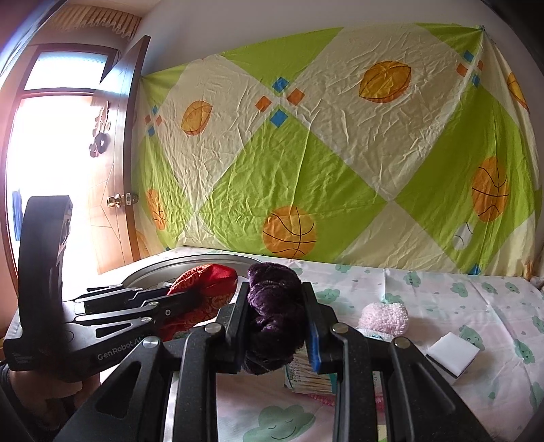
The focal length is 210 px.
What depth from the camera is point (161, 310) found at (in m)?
0.135

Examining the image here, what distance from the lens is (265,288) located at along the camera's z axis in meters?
0.101

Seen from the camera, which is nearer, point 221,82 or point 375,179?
point 375,179

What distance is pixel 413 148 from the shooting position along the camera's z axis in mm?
358

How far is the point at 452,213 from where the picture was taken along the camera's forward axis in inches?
14.23

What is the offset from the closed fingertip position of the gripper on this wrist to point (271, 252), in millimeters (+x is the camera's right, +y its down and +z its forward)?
(-10, 14, 452)

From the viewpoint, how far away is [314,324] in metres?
0.079

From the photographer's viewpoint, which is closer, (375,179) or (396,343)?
(396,343)

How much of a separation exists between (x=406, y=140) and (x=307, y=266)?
39.1cm

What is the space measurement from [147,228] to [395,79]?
1.079 meters

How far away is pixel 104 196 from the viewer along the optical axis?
84.1 centimetres

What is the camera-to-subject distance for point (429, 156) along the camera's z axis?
34.3cm

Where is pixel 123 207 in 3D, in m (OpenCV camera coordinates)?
(-0.684, -0.119, 0.760)

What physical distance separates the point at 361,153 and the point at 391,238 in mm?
212

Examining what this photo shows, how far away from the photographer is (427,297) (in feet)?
1.020

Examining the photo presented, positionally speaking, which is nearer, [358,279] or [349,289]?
[349,289]

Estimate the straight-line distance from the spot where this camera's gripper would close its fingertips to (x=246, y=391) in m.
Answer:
0.139

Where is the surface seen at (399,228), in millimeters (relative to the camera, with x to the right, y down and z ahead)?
(297, -13, 432)

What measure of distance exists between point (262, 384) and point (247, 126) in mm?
558

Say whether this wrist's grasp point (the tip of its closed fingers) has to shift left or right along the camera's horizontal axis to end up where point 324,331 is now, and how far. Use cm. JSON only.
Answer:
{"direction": "right", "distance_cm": 1.9}

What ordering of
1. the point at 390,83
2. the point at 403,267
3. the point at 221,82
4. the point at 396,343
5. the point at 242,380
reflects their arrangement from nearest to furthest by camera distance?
the point at 396,343 < the point at 242,380 < the point at 390,83 < the point at 403,267 < the point at 221,82

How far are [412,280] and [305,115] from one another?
17.98 inches

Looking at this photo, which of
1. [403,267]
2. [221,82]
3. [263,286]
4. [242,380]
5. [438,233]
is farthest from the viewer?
[221,82]

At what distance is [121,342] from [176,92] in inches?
32.46

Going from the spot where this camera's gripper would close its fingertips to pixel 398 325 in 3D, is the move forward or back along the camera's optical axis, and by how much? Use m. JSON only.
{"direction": "forward", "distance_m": 0.082}

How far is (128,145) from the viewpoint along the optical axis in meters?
0.713

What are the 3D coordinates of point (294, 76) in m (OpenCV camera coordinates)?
(0.051, -0.402, 0.421)
